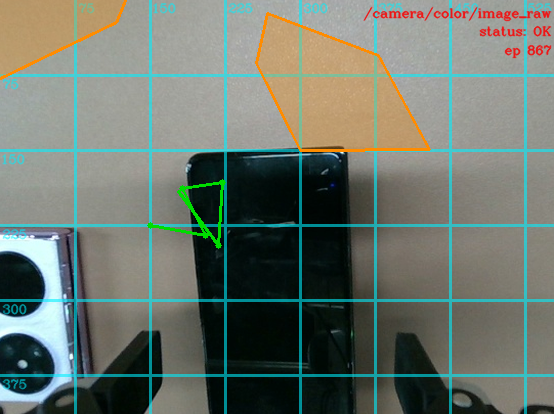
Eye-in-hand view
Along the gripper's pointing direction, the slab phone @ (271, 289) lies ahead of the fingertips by 12 mm.
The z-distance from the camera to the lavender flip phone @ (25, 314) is 185 mm.
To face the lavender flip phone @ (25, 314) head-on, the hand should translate 121 mm to the left and 2 mm up.
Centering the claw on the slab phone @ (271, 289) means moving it 4 mm to the left and 18 mm up.
